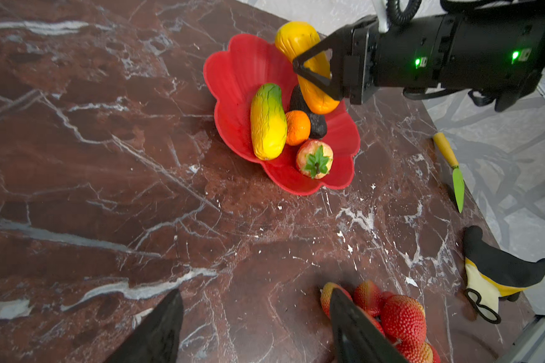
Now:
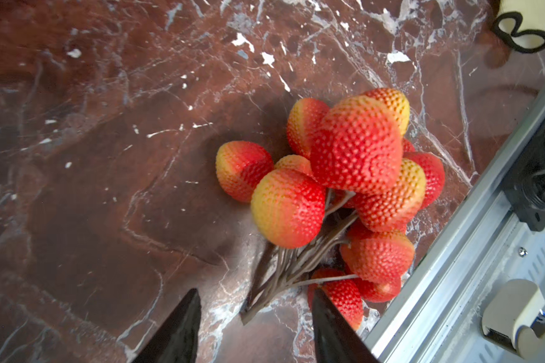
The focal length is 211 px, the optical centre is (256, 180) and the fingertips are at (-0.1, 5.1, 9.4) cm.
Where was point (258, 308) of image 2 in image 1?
out of view
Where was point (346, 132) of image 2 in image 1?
[406, 310]
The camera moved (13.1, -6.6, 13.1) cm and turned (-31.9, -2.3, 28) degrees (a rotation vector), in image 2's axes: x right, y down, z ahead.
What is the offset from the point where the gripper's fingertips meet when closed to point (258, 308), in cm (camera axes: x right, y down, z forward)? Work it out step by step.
Same point in image 1: out of view, so can't triangulate
Depth ≈ 14.4 cm
Right of the camera ≈ 0.1 cm
Down from the camera ≈ 8.1 cm
Offset = (right, down, depth) - fingertips = (0.1, 8.1, 14.4) - (-0.1, 5.1, 9.4) = (0.2, 3.0, 5.0) cm
If I closed now, would that point be between the fingertips? no
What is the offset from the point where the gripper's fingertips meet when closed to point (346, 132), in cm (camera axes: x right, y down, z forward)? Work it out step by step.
Same point in image 1: (406, 310)
Lens distortion: small
With the camera's turn undone = (406, 310) rotated by (31.9, 2.3, -28) degrees = (422, 105)
Parallax in x = 422 - 346 = 76 px
Pixels from centre = 422 - 256 = 166 px
Depth = (focal length * move right - pixels from centre * move ahead) / parallax = (211 * 13.1 - 166 * 13.1) / 76 = (2764.1 - 2174.6) / 76 = 589.5 / 76 = 7.8 cm
Right of the camera ≈ 3.3 cm
Down from the camera ≈ -1.6 cm
Offset = (right, down, depth) - fingertips = (3.3, -1.6, 7.8) - (-0.1, 5.1, 9.4) = (3.4, -6.7, -1.6) cm
If I closed now, would that point be between the fingertips? no
